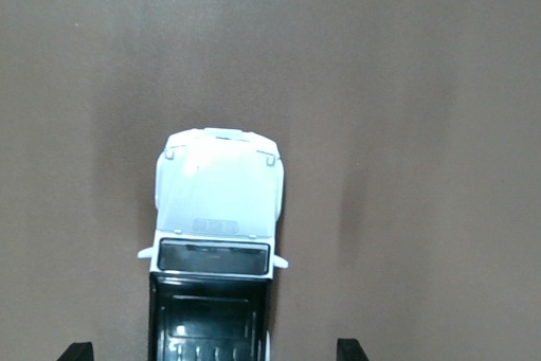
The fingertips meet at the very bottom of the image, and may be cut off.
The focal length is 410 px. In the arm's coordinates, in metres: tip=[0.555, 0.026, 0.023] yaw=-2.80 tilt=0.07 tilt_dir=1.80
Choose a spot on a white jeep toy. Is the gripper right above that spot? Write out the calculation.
White jeep toy: at (214, 284)
Going straight down, the gripper lands at: (217, 349)
Gap right in the image ≈ 0.001 m
Gap up in the image ≈ 0.034 m
Image right, in the arm's axes = (cos(yaw), sin(yaw)) = (cos(-2.80), sin(-2.80)) = (-0.942, -0.335)
Image up, in the arm's axes = (-sin(yaw), cos(yaw)) = (0.335, -0.942)
Move = gap right * image right + gap up * image up = 0.001 * (-0.942, -0.335) + 0.034 * (0.335, -0.942) = (0.010, -0.032) m
New position = tip + move = (0.555, 0.026) + (0.010, -0.032) = (0.565, -0.006) m
Distance to move = sqrt(0.010^2 + (-0.032)^2) = 0.034 m
Lined up (within 0.02 m)? 0.034 >= 0.02, so no
